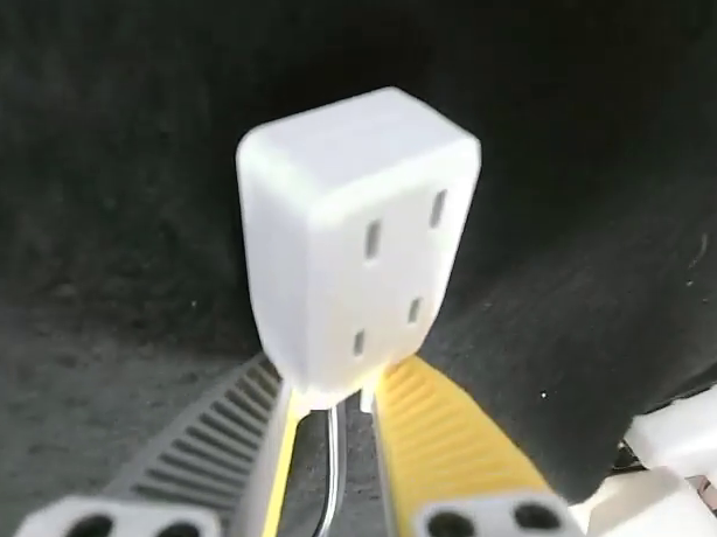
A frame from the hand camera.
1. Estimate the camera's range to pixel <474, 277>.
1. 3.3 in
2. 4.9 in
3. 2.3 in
2.
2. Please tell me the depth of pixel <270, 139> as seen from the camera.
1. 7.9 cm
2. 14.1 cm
1.
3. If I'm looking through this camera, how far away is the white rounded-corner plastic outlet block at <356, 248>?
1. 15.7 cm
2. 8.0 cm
2.
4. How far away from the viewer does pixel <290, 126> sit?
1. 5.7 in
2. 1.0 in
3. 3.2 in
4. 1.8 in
3.
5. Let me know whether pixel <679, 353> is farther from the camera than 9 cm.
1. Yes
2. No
1.
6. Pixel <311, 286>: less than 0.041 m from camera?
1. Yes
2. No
2.
